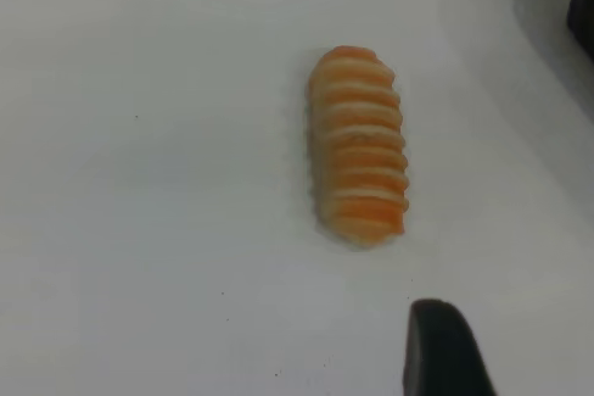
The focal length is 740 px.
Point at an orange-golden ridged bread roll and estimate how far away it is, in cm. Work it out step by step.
Location: (358, 143)
Endpoints: (311, 150), (404, 141)
Apparent size = √((404 − 311)² + (150 − 141)²) = 93 px
Actual size ≈ 6.3 cm
Distance = focal length × actual size ÷ apparent size = 740 × 6.3 ÷ 93 = 50.1 cm
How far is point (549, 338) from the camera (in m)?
0.50
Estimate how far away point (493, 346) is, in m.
0.49
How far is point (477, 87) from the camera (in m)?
0.58
